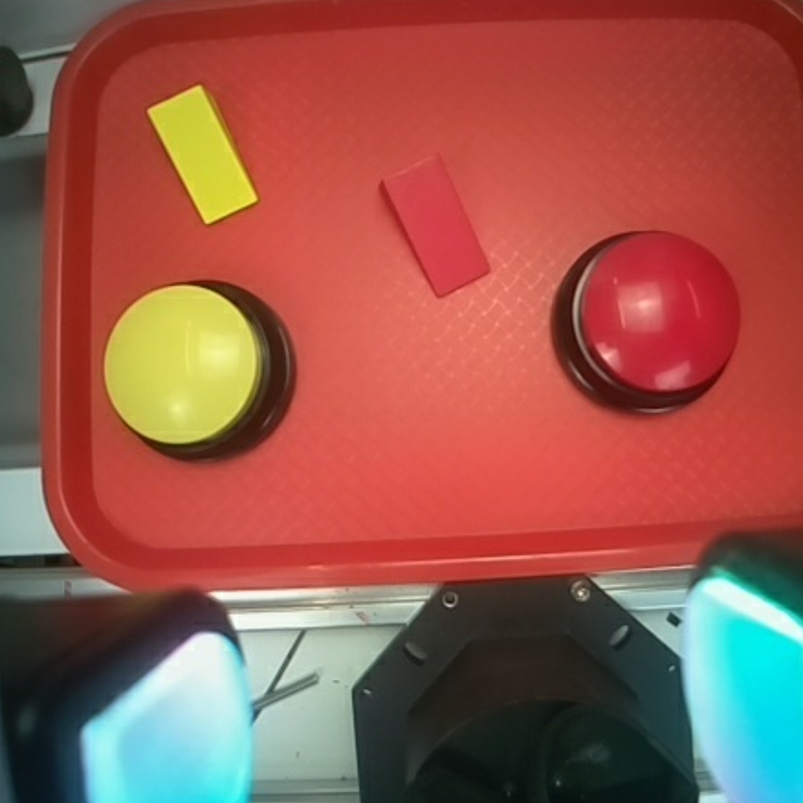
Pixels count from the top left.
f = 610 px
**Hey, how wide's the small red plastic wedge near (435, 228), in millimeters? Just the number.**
31

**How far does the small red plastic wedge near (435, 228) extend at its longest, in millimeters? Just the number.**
62

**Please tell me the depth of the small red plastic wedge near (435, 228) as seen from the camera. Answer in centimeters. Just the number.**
29.3

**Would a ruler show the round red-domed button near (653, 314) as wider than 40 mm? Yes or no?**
Yes.

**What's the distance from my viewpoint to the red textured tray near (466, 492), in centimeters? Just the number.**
29.7

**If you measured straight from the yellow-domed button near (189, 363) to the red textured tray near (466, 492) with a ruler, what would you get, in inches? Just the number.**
5.5

